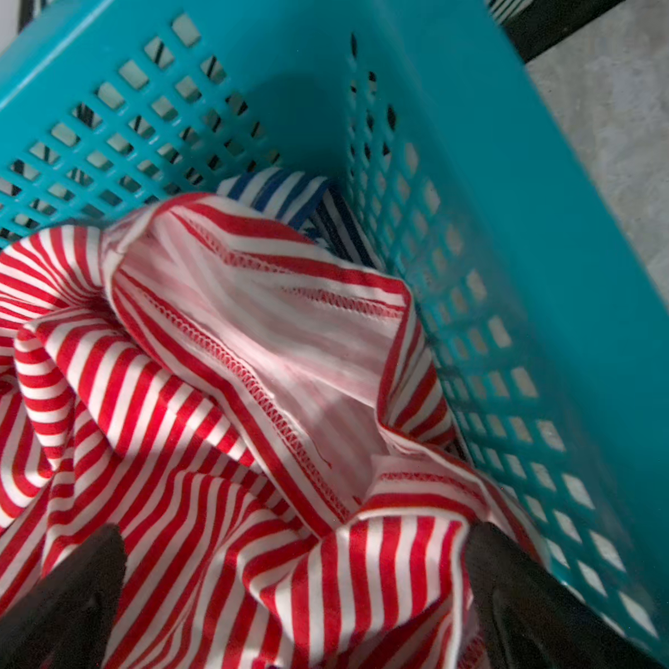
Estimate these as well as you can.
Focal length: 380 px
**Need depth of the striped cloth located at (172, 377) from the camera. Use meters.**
0.144

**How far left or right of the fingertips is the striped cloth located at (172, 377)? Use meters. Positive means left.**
0.044

